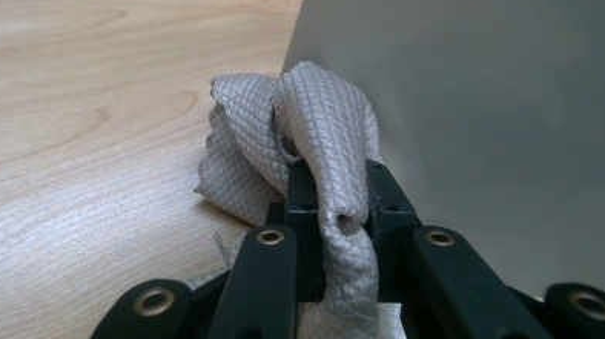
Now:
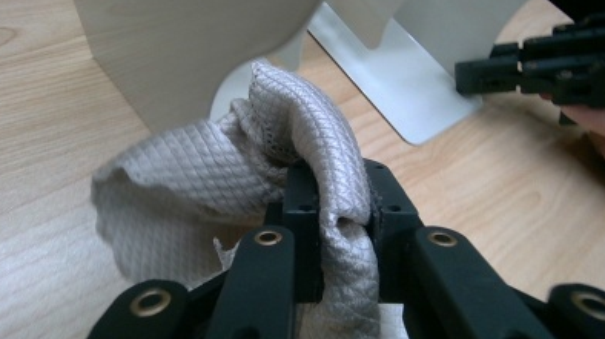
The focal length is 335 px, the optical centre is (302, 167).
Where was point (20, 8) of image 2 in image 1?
[195, 67]
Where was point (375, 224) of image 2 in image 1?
on the gripper
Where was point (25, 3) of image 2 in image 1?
[199, 61]
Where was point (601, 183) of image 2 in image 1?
out of view
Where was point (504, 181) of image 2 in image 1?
out of view
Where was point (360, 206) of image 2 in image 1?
moved
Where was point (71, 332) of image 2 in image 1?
out of view
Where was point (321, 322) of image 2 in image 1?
moved
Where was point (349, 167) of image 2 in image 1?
moved
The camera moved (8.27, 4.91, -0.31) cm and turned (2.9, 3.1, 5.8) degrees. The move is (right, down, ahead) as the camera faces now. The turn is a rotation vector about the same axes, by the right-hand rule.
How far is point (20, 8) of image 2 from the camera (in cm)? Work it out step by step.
In image 1: (195, 67)
Lens distortion: small
Corrected for the turn = (195, 67) rotated by (-2.9, -3.1, -5.8) degrees = (167, 96)
Parallax in x = 167 − 20 = 147 px
Pixels from centre = 167 − 302 = -135 px
Depth = (focal length × move right − pixels from centre × move ahead) ÷ parallax = (335 × 8.27 − (-135) × (-0.31)) ÷ 147 = (2770.45 − 41.85) ÷ 147 = 2728.6 ÷ 147 = 18.6 cm
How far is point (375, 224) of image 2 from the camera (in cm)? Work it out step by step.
In image 1: it moves with the camera, so can't triangulate
Depth ≈ 8.2 cm
